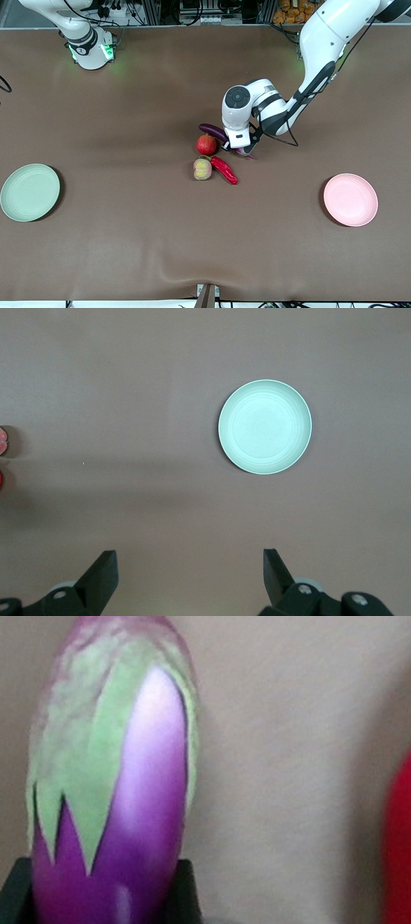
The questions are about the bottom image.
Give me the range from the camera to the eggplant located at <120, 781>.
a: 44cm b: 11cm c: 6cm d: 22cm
b
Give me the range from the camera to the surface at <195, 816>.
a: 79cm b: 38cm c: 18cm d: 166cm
c
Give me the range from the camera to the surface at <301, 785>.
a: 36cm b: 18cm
b
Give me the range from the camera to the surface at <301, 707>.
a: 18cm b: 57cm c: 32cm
a
